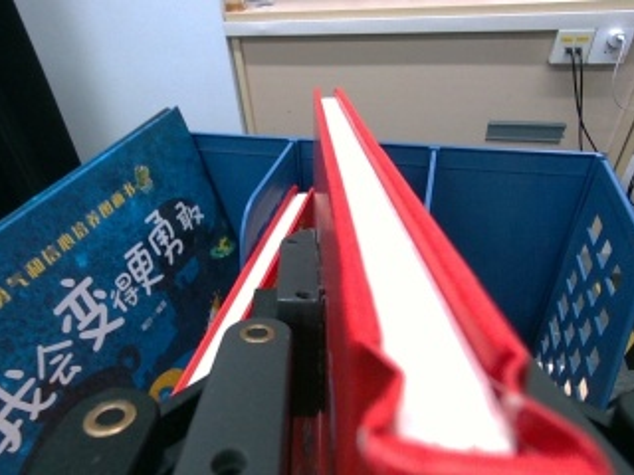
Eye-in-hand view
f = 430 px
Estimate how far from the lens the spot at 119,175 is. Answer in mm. 223
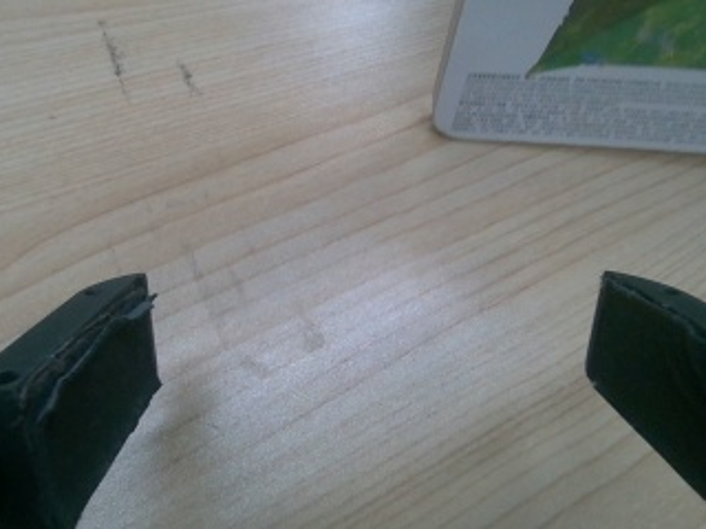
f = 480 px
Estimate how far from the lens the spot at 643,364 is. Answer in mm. 78
